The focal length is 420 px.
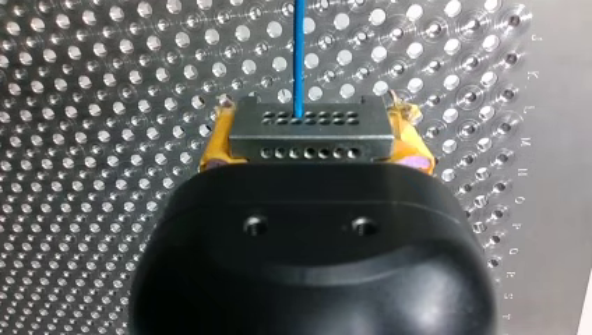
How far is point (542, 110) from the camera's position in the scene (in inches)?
9.57

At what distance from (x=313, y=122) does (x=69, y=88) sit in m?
0.241

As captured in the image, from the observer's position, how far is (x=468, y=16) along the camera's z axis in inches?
9.00

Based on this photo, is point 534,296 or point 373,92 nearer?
point 373,92

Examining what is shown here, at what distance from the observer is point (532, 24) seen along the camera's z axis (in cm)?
22.4

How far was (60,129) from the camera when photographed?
0.316 meters

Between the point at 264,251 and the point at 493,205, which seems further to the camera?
the point at 493,205

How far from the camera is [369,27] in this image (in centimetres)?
24.1

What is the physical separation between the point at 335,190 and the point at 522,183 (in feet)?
0.744

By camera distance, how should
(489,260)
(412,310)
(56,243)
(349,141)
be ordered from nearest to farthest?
(412,310), (349,141), (489,260), (56,243)

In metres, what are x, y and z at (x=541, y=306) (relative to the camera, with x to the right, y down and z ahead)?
(0.178, 0.098, 0.304)

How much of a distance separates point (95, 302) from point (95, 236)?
81 millimetres

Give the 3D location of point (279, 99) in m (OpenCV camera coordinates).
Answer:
(-0.010, -0.047, 0.271)

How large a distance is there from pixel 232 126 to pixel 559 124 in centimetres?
20.9

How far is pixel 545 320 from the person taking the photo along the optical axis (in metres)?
0.309

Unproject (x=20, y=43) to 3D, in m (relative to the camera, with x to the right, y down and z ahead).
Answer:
(-0.191, -0.089, 0.290)

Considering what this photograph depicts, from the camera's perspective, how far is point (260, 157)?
0.128 m

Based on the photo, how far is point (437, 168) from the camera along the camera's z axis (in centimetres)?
27.2

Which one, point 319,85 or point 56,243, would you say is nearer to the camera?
point 319,85

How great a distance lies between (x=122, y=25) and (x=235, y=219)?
24.0 centimetres

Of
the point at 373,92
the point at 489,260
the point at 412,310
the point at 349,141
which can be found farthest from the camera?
the point at 489,260

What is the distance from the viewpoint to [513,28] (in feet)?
0.744

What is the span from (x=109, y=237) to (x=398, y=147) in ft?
1.004
